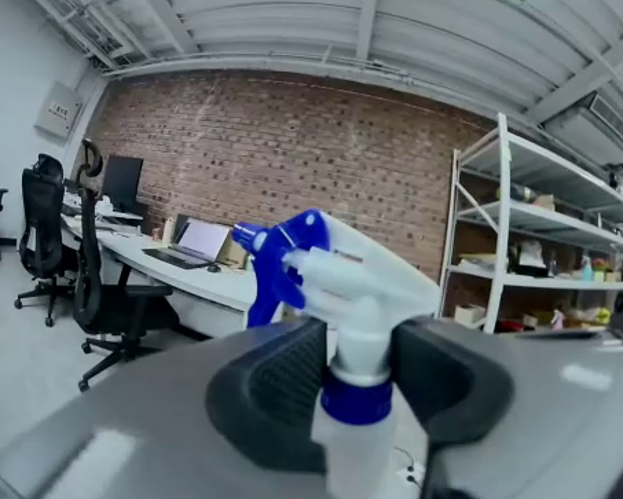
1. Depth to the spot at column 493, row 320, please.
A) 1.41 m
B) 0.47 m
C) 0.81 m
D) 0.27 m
C
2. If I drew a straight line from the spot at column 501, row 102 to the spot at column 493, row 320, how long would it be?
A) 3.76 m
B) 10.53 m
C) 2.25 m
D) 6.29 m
C
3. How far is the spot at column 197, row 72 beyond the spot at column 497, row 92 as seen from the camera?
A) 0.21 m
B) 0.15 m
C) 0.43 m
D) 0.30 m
C
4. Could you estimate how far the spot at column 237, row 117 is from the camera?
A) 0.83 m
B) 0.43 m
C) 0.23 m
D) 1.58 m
D
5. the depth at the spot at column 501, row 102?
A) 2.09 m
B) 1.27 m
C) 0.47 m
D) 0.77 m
B
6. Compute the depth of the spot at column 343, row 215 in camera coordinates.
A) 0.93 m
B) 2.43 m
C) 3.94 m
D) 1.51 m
D
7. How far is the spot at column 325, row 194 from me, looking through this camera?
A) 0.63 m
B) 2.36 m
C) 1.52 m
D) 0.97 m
C
